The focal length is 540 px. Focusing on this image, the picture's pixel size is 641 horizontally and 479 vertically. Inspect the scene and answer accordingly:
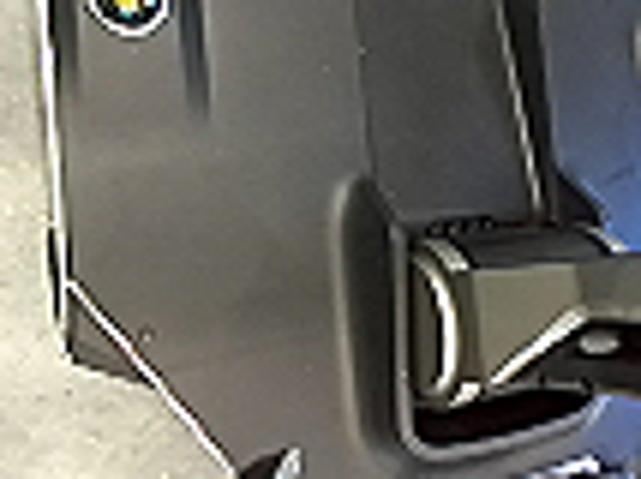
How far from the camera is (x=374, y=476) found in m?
0.422

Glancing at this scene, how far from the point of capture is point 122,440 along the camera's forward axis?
2.339 ft

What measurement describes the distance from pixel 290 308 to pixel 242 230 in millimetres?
69

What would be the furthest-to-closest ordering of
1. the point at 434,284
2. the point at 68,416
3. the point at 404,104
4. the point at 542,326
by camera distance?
the point at 68,416 > the point at 404,104 > the point at 434,284 > the point at 542,326

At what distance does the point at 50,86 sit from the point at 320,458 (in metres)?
0.328

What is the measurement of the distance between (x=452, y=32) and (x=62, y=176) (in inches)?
14.74

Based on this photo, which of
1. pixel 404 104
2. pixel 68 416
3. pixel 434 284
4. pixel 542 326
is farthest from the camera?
pixel 68 416

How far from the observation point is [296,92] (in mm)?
433

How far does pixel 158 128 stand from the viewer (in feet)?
1.328

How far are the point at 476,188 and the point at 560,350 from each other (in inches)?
8.65

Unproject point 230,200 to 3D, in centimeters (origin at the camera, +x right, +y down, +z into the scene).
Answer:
(-6.6, -2.9, 41.6)

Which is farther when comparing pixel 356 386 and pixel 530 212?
pixel 530 212

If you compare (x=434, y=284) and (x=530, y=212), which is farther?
(x=530, y=212)

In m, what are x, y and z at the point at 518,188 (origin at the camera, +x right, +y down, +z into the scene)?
(0.197, -0.051, 0.526)

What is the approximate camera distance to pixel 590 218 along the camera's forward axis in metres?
0.495

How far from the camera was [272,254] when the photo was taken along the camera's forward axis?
1.374 feet

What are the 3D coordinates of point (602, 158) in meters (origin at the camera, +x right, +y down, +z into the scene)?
(0.285, -0.082, 0.526)

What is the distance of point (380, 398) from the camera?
1.377ft

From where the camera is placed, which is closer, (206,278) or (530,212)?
(206,278)

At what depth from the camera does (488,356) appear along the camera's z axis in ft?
1.181

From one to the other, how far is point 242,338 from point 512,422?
24.0 cm

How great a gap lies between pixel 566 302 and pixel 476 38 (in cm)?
33.3

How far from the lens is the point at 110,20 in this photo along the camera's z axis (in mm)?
389
